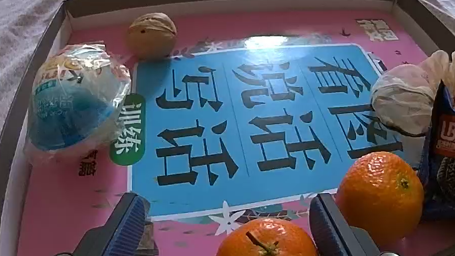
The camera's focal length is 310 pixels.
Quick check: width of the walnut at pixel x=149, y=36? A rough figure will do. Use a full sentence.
The estimated width of the walnut at pixel x=149, y=36 is 3 centimeters.
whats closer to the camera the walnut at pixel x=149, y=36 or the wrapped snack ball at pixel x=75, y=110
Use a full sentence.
Of the walnut at pixel x=149, y=36 and the wrapped snack ball at pixel x=75, y=110, the shallower in depth is the wrapped snack ball.
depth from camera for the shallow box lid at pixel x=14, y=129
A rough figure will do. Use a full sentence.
The shallow box lid at pixel x=14, y=129 appears at a camera distance of 14 centimeters.
